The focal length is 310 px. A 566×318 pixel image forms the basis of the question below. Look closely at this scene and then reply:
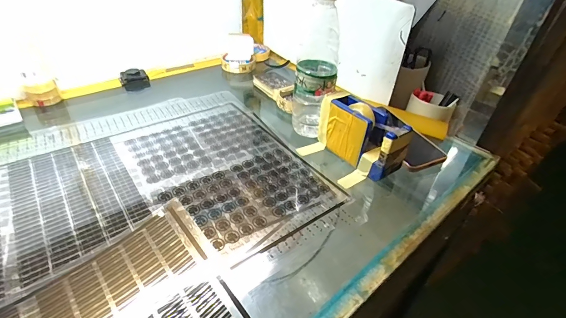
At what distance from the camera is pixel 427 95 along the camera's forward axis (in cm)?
59.9

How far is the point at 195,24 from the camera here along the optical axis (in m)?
0.824

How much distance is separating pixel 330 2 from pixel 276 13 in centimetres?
40.9

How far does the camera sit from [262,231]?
35.6cm

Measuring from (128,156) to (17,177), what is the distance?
0.134 m

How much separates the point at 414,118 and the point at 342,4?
0.267 m

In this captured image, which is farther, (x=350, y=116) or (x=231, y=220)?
(x=350, y=116)

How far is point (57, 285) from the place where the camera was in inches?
11.25

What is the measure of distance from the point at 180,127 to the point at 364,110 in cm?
30.3

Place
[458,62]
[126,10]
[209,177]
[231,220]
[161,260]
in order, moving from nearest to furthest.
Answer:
[161,260], [231,220], [209,177], [458,62], [126,10]

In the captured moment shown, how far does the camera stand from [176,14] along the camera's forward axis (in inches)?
31.79

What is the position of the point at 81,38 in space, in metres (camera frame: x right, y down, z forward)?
(-0.497, -0.296, 0.753)

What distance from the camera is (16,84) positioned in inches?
20.75

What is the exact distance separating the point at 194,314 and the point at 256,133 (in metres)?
0.313

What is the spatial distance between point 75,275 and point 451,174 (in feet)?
2.017

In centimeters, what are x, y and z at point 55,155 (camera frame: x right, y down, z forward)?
(-32.9, -0.6, 44.2)

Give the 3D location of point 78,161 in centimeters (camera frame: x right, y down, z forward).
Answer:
(-29.0, 0.4, 43.4)

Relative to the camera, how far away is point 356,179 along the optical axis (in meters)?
0.458

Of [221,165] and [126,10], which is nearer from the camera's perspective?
[221,165]

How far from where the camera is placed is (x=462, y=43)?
59.3 cm

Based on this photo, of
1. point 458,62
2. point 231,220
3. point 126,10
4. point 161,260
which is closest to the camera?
point 161,260

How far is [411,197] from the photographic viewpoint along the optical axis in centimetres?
68.1

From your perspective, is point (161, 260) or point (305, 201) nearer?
point (161, 260)
